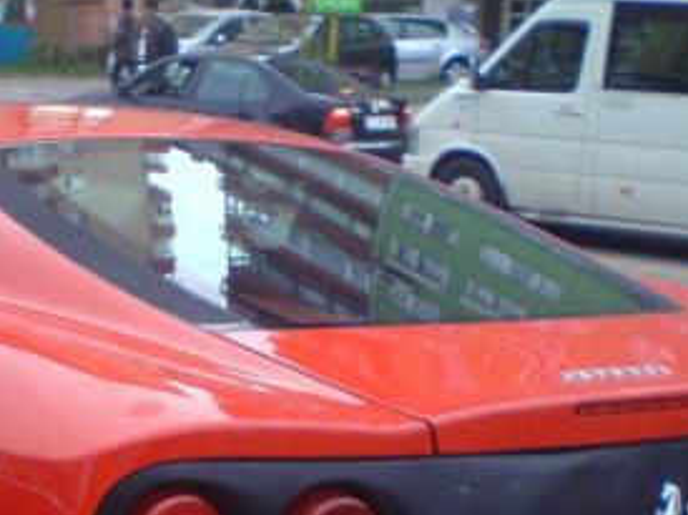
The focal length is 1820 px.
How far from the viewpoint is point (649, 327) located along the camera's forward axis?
11.2 ft

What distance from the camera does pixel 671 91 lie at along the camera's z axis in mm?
14759

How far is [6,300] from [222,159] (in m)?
0.89

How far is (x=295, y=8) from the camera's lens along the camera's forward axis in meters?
42.6

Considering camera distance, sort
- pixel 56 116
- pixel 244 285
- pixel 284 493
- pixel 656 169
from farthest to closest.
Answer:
pixel 656 169 → pixel 56 116 → pixel 244 285 → pixel 284 493

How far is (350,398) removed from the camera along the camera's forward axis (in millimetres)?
2739

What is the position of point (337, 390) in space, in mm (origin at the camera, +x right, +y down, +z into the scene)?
(-9, 203, 2764)

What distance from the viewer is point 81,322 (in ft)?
9.87

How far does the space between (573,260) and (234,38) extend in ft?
100

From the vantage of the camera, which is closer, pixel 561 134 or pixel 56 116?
pixel 56 116

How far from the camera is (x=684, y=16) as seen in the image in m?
14.8

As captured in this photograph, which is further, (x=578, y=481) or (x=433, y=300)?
(x=433, y=300)

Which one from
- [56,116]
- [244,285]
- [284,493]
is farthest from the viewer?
[56,116]

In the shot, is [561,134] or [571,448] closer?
[571,448]

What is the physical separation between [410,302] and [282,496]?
814mm

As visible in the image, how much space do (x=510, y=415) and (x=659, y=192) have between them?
12.3 metres

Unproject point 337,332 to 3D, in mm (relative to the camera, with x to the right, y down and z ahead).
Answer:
(-11, 128, 3098)

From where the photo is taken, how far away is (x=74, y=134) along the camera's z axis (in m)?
3.89

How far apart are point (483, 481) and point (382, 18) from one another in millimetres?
34776

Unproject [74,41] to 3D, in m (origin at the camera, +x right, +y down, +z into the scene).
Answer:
(-6.31, -5.04, 42.59)

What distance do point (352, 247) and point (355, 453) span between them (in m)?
1.01

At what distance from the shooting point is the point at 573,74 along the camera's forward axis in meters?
15.3

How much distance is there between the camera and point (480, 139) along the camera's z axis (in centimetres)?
1579
